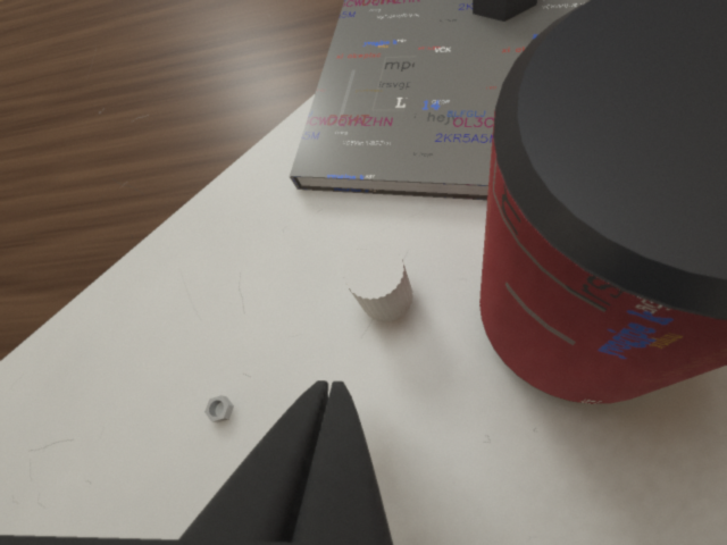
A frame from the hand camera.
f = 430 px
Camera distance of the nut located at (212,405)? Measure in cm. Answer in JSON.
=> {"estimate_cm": 18.3}
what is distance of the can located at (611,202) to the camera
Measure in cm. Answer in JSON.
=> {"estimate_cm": 6.8}
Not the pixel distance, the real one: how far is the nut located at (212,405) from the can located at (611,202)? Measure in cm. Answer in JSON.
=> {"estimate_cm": 16.9}
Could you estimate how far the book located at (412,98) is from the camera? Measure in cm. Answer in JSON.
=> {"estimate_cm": 21.3}
